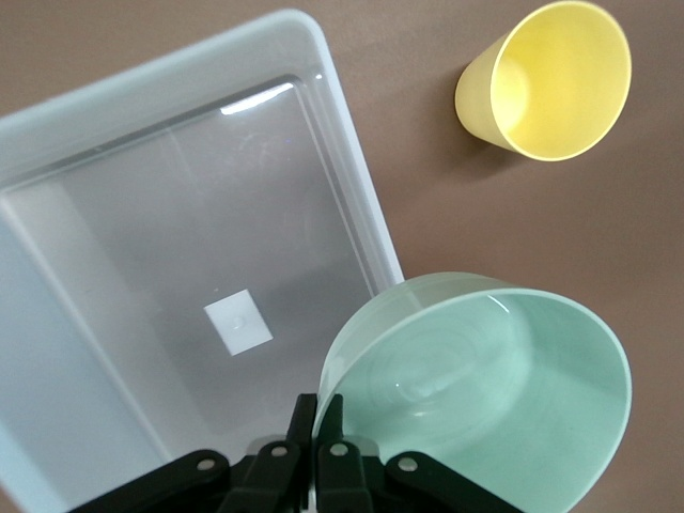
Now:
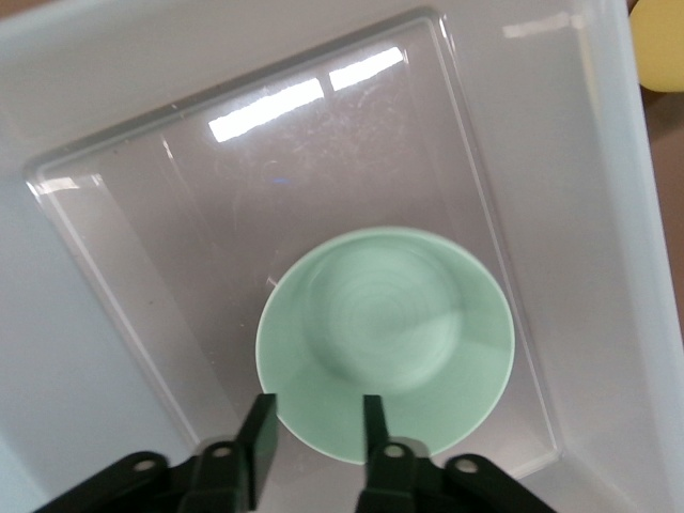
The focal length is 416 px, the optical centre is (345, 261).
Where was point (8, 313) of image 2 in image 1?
out of view
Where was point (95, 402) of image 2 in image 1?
[47, 362]
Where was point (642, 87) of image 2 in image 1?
[476, 135]
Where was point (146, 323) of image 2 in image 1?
[85, 306]
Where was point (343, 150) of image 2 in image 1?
[229, 182]
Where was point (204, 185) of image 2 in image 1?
[124, 206]
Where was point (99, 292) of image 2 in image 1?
[49, 282]
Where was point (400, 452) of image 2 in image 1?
on the gripper
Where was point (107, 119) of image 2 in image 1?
[47, 159]
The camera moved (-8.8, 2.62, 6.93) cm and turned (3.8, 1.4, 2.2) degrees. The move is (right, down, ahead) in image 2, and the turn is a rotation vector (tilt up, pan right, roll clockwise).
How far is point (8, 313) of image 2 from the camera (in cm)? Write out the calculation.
Match in image 1: out of view, so can't triangulate
Depth ≈ 20.1 cm
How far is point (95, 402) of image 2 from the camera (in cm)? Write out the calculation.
Match in image 1: (47, 362)
Lens distortion: small
Without the rotation = (47, 362) rotated by (-3.8, -1.4, -2.2) degrees = (30, 406)
Parallax in x = 30 - 95 = -65 px
Pixels from centre = 30 - 345 = -315 px
Depth = (focal length · move right - pixels from centre · move ahead) / parallax = (416 · (-8.8) - (-315) · 6.93) / (-65) = (-3660.8 - (-2182.95)) / (-65) = -1477.85 / (-65) = 22.7 cm
